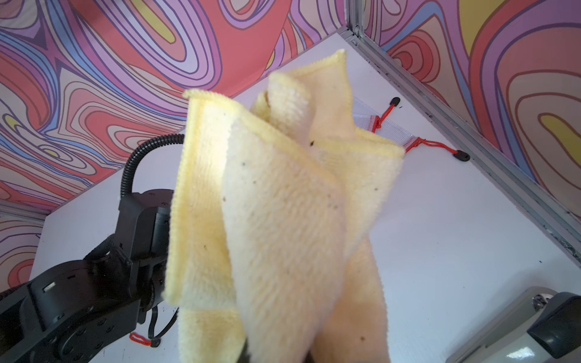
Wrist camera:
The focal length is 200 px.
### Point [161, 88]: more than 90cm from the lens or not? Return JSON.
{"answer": false}

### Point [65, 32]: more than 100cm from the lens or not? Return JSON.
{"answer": false}

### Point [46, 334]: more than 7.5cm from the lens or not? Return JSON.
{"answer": true}

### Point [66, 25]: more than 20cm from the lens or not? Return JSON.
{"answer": true}

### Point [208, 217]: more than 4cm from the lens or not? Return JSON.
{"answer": true}

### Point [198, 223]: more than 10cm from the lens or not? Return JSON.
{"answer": false}

